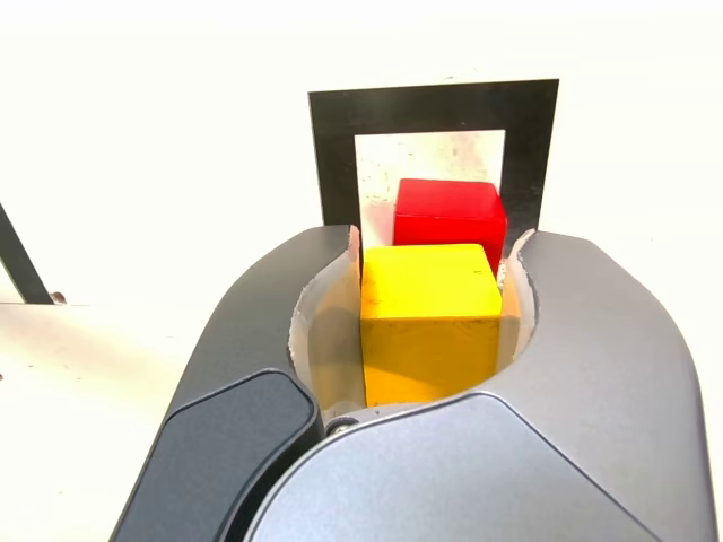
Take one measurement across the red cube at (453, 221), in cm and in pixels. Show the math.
Real span ~ 3.9 cm
Edges: (394, 210), (505, 232)
Apparent span = sqrt((505 - 394)**2 + (232 - 210)**2) = 113 px
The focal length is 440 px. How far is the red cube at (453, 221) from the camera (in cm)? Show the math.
Depth = focal length * real span / apparent span = 440 * 3.9 / 113 = 15.2 cm
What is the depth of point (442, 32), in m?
0.155
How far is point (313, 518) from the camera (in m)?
0.051
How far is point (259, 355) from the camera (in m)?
0.078
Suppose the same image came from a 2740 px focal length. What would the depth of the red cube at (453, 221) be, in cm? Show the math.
Depth = focal length * real span / apparent span = 2740 * 3.9 / 113 = 94.6 cm
